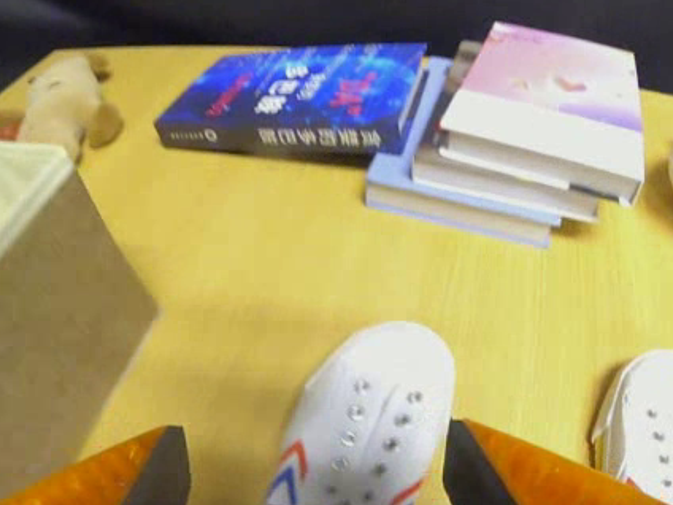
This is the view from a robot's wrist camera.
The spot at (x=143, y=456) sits 0.12 meters from the camera.
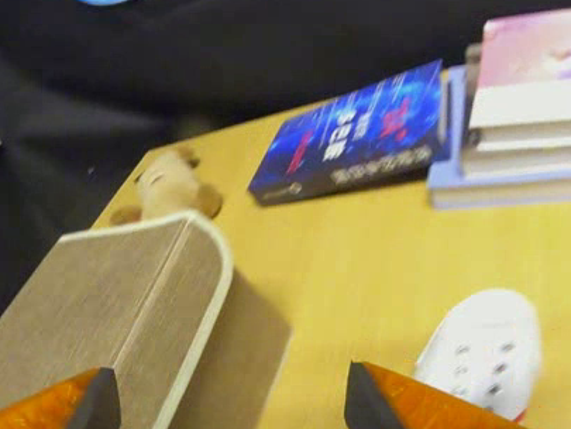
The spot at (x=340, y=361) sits 0.39 meters from the camera.
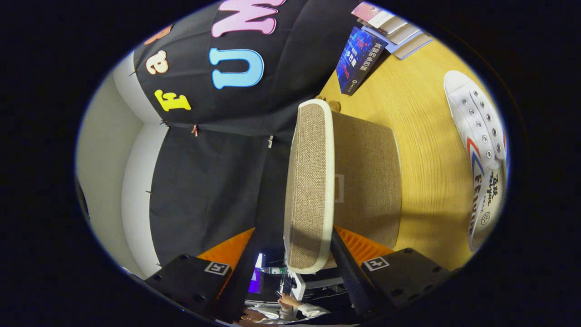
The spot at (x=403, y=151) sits 0.22 meters from the camera.
